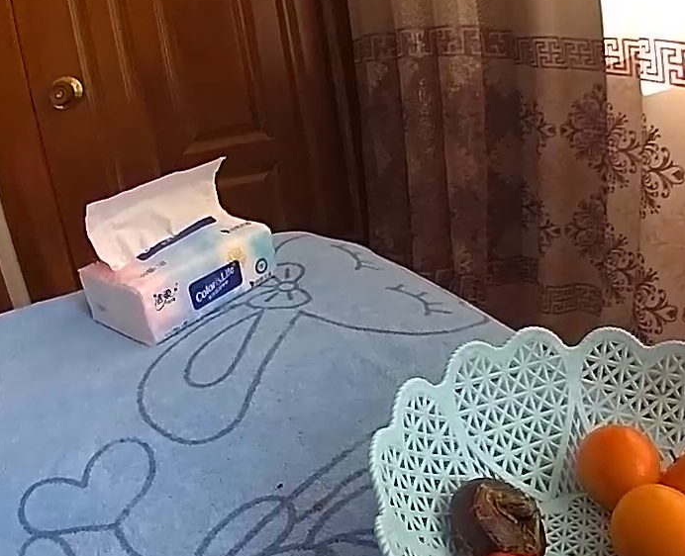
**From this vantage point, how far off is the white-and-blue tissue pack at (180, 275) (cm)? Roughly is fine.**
About 41cm.

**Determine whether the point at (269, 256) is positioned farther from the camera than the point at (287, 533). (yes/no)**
Yes.

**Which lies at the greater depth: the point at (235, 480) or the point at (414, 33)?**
The point at (414, 33).

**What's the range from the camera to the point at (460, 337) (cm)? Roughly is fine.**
About 37cm.

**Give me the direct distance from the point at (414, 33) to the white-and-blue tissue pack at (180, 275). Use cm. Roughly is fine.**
About 66cm.

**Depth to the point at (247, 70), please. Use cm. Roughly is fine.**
About 123cm.

